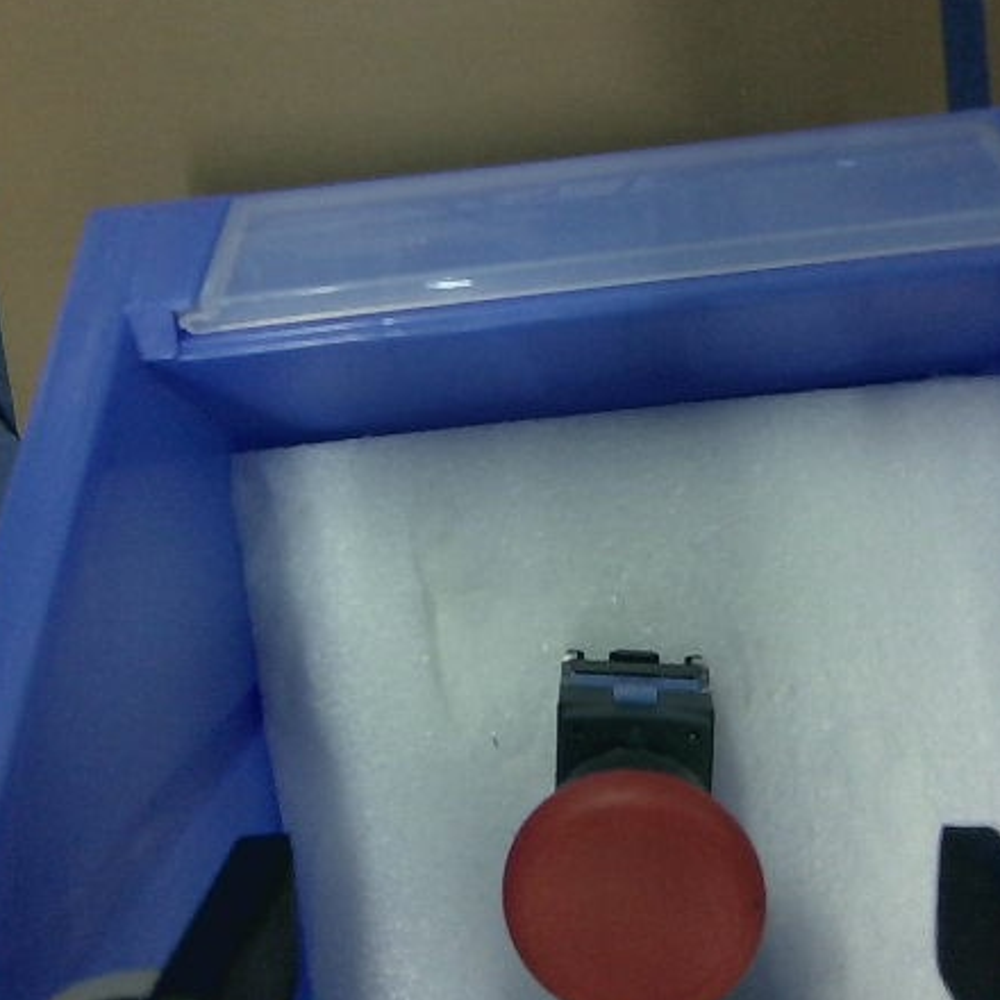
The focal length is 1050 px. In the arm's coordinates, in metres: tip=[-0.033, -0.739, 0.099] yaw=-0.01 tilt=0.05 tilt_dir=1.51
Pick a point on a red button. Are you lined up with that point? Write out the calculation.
Red button: at (635, 896)
Where the gripper would land: (608, 859)
Offset right in the picture ≈ 0.003 m
Offset up in the picture ≈ -0.003 m
Picture right, in the arm's axes = (cos(yaw), sin(yaw)) = (cos(-0.01), sin(-0.01)) = (1.000, -0.010)
Picture up, in the arm's axes = (-sin(yaw), cos(yaw)) = (0.010, 1.000)
Move = offset right × picture right + offset up × picture up = 0.003 × (1.000, -0.010) + (-0.003) × (0.010, 1.000) = (0.003, -0.003) m
Goal = tip + move = (-0.033, -0.739) + (0.003, -0.003) = (-0.030, -0.742) m
Distance to move = √(0.003² + (-0.003)²) = 0.004 m
Lined up (within 0.02 m)? 0.004 < 0.02, so yes
